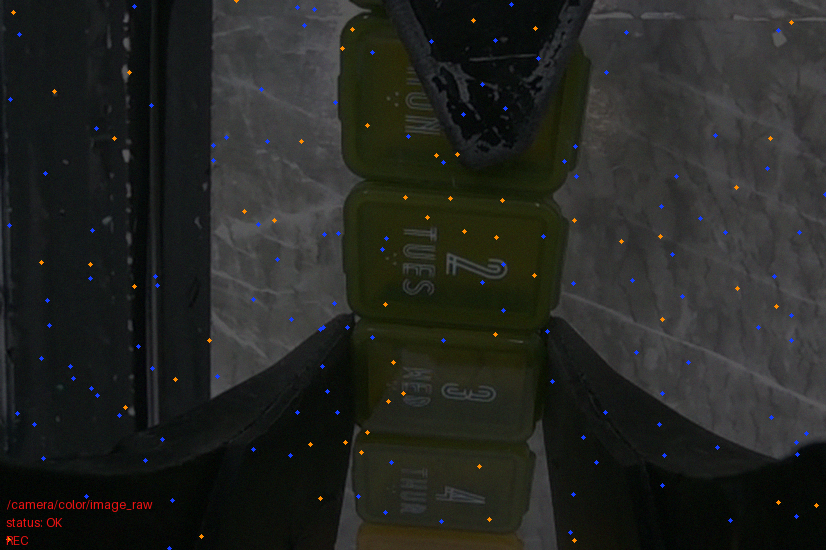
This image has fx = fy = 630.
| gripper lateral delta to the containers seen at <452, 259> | 0.2cm right. |
